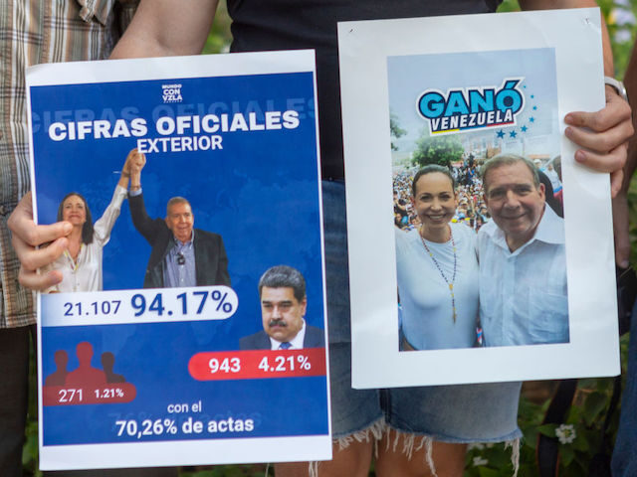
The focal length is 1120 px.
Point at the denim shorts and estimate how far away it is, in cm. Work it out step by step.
Pixel: (400, 401)
Opposite edges: (322, 183), (460, 441)
Size in the image = sqrt((460 - 322)^2 + (441 - 183)^2) = 293 px
Physical size: about 32.0 cm
Depth = focal length * physical size / size in the image = 1120 * 32.0 / 293 = 122.3 cm
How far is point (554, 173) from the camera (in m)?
1.094
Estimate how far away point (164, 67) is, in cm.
107.6
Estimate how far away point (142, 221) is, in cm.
108.4
